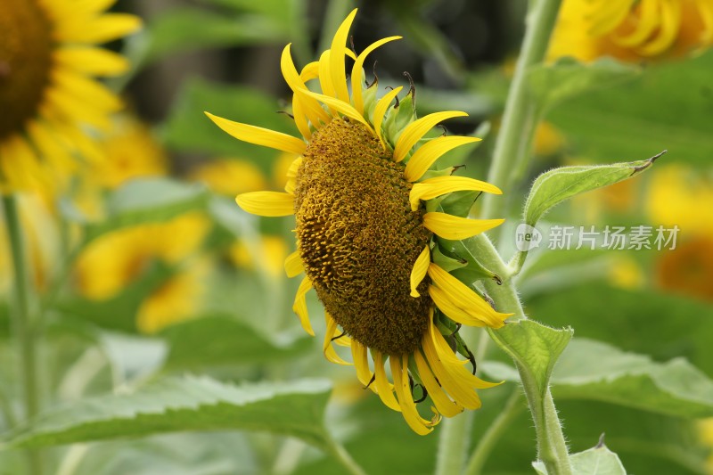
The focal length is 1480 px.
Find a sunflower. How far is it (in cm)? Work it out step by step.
Pixel: (375, 234)
Opposite edges: (322, 56), (439, 420)
Apparent span = sqrt((439 - 322)^2 + (420 - 56)^2) = 382 px
True span: about 21.5 cm
Distance = focal length * true span / apparent span = 1480 * 21.5 / 382 = 83.3 cm
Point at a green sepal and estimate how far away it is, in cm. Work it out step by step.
Pixel: (471, 260)
Opposite edges: (438, 238), (499, 284)
Apparent span = sqrt((499 - 438)^2 + (284 - 238)^2) = 76 px
True span: about 4.2 cm
Distance = focal length * true span / apparent span = 1480 * 4.2 / 76 = 81.8 cm
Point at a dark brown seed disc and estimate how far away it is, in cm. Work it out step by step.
Pixel: (361, 238)
Opposite edges: (331, 122), (393, 354)
Apparent span = sqrt((393 - 331)^2 + (354 - 122)^2) = 240 px
True span: about 13.5 cm
Distance = focal length * true span / apparent span = 1480 * 13.5 / 240 = 83.2 cm
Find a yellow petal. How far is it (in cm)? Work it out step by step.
Pixel: (260, 135)
Opposite edges: (205, 113), (304, 149)
Apparent span = sqrt((304 - 205)^2 + (149 - 113)^2) = 105 px
True span: about 6.2 cm
Distance = focal length * true span / apparent span = 1480 * 6.2 / 105 = 87.4 cm
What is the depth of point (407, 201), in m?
0.823
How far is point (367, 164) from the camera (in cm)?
83.5
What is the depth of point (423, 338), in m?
0.838
